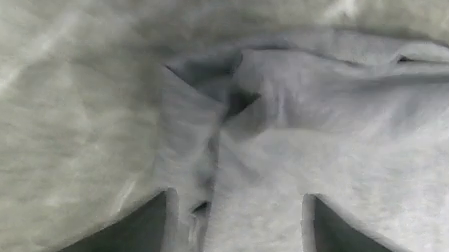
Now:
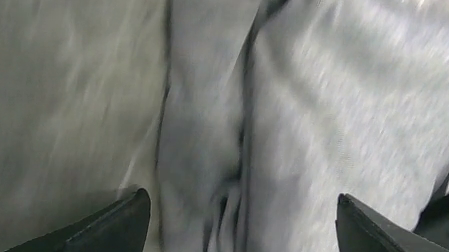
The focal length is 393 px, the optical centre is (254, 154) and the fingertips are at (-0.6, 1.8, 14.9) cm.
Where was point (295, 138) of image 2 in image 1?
[249, 198]
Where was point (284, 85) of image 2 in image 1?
[241, 165]
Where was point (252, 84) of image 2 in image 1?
[216, 158]
